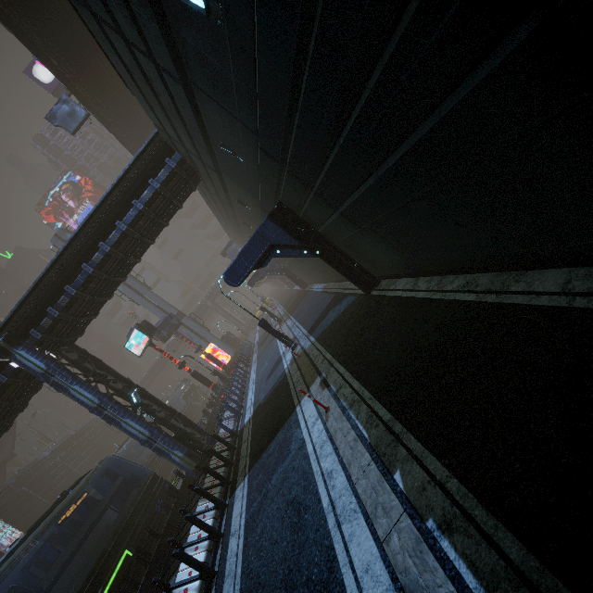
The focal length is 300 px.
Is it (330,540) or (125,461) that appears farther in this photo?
(125,461)

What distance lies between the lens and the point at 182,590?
292 inches

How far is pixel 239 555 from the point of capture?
7340 millimetres

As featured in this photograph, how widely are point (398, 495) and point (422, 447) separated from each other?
789 millimetres

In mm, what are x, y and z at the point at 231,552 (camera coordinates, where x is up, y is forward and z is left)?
(-6734, 7793, 1717)

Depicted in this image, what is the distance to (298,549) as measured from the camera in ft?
18.4

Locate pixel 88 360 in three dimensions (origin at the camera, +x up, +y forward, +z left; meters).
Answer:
(-3.74, 17.23, 12.09)

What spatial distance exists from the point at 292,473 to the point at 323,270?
1276cm

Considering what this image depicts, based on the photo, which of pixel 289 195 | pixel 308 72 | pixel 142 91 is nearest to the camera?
pixel 308 72

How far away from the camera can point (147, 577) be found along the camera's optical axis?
10.4 meters

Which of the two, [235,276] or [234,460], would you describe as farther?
[234,460]

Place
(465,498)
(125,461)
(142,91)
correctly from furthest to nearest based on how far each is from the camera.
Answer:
1. (125,461)
2. (142,91)
3. (465,498)

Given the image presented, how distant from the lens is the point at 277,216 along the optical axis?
1098 cm

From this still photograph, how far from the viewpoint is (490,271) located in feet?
19.9

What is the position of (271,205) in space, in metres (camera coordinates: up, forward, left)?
(3.79, 12.32, 1.02)

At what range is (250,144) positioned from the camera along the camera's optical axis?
8.77 meters

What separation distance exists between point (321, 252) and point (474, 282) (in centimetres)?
599

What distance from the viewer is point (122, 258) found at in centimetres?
1541

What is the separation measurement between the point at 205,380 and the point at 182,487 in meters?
9.27

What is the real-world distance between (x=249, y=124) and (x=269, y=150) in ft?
2.68

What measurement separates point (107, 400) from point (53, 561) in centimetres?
605

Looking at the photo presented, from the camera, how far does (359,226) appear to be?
8438 millimetres

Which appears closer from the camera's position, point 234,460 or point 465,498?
point 465,498
